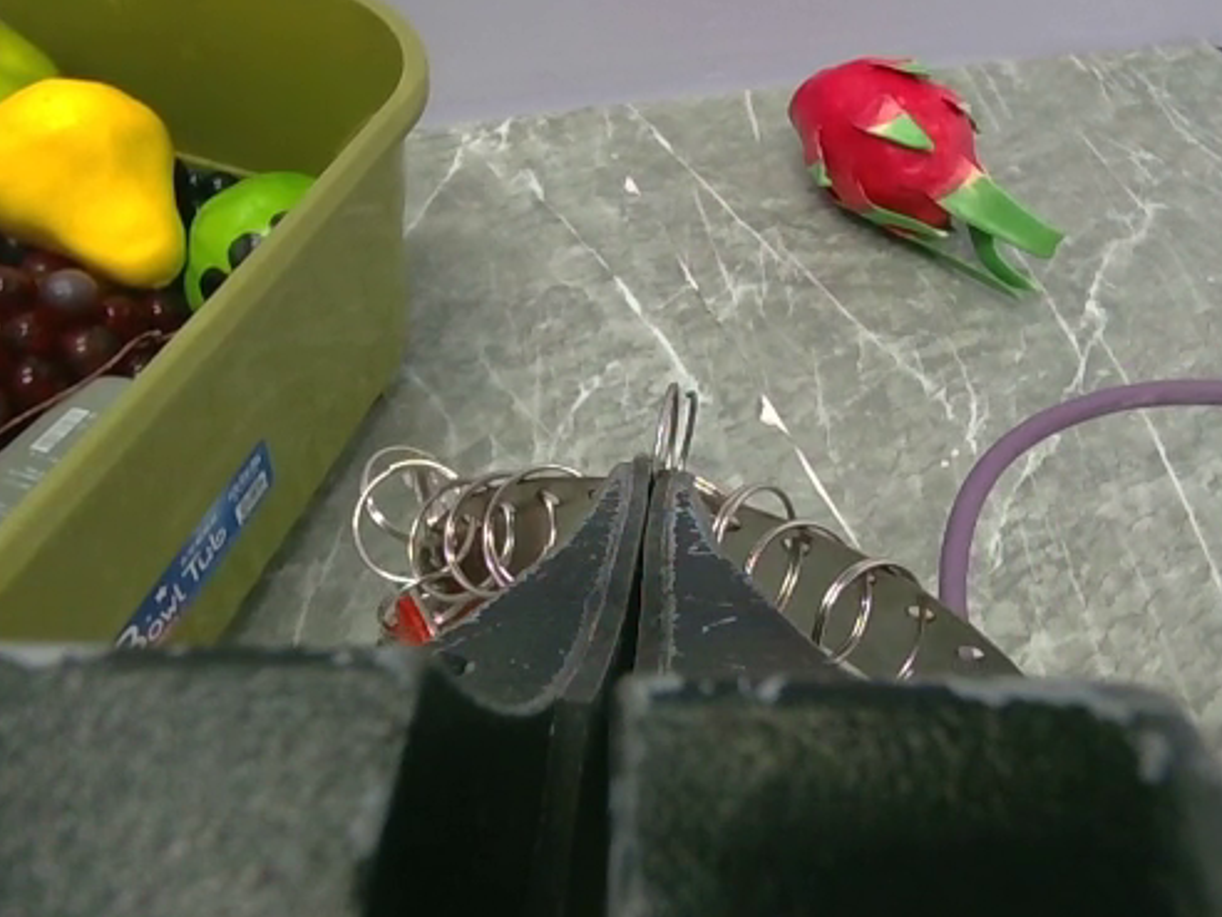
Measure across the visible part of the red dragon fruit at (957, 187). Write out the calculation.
Real span ≈ 18.0 cm
Edges: (803, 84), (1053, 251)
Span in the image = sqrt((1053 - 803)^2 + (251 - 84)^2) = 301 px
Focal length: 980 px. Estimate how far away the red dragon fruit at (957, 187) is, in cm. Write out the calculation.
Depth = focal length * real span / span in the image = 980 * 18.0 / 301 = 58.6 cm
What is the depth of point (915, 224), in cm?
57.8
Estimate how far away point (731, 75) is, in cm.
70.1
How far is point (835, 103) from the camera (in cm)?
57.4
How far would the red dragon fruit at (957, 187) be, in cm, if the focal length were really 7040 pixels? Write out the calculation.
Depth = focal length * real span / span in the image = 7040 * 18.0 / 301 = 421.0 cm
